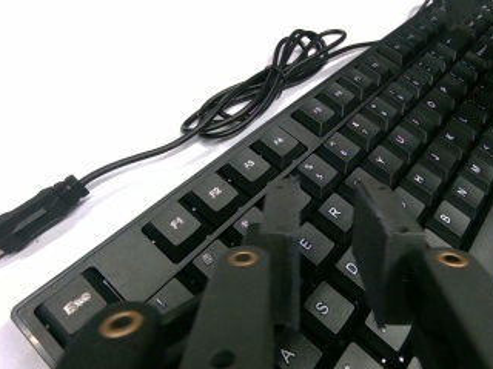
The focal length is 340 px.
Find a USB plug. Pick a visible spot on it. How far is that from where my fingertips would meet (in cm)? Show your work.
Where the fingertips would meet: pixel (325, 206), depth ≈ 11.4 cm
USB plug: pixel (14, 228), depth ≈ 12.4 cm
Forward = object depth − fingertip depth = 12.4 − 11.4 = 1.0 cm
Right of the fingertips ≈ -11.5 cm
Down from the fingertips ≈ 0.9 cm
Total distance = √(forward² + right² + down²) = √(1.0² + (-11.5)² + 0.9²) = 11.6 cm
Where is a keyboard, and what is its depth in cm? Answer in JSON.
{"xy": [441, 117], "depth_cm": 18.3}
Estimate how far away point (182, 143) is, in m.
0.158
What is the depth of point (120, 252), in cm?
11.5
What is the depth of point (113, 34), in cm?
21.0
